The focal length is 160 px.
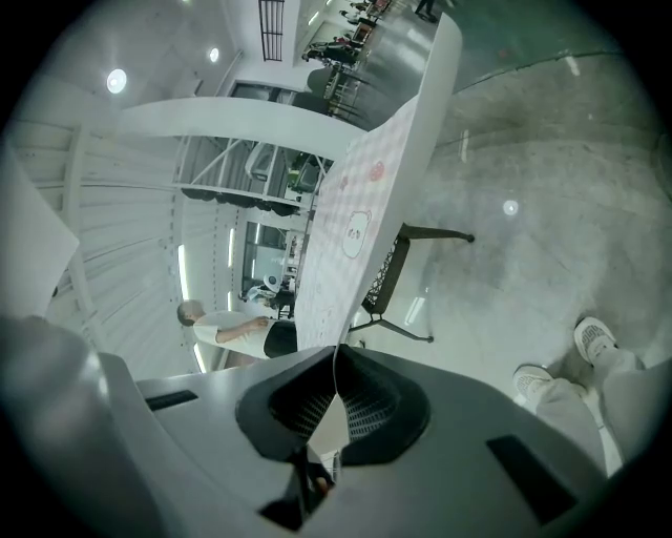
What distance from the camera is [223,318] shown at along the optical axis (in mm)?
1102

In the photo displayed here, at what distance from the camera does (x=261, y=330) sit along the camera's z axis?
112.4 centimetres

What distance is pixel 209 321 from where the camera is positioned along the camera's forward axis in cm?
102.4

